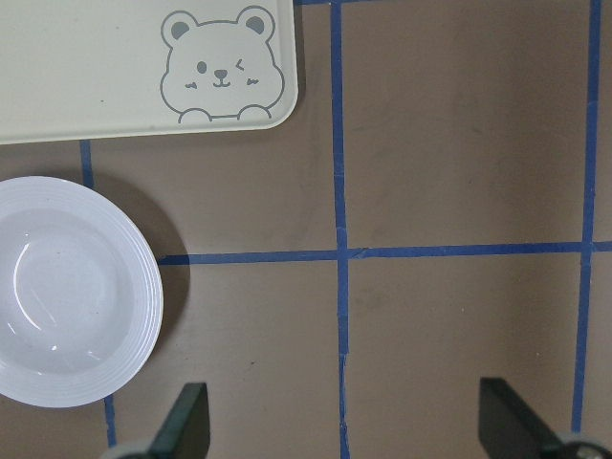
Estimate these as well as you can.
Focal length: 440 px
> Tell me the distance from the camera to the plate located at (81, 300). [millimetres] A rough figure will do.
438 mm
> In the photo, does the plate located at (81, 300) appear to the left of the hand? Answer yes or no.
Yes
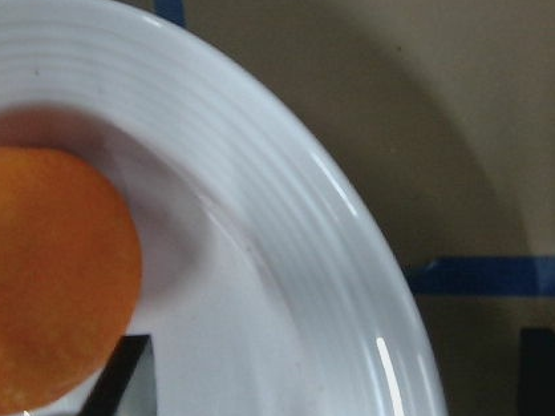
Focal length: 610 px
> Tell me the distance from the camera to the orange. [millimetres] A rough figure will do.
143 mm
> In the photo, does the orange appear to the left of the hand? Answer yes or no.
Yes
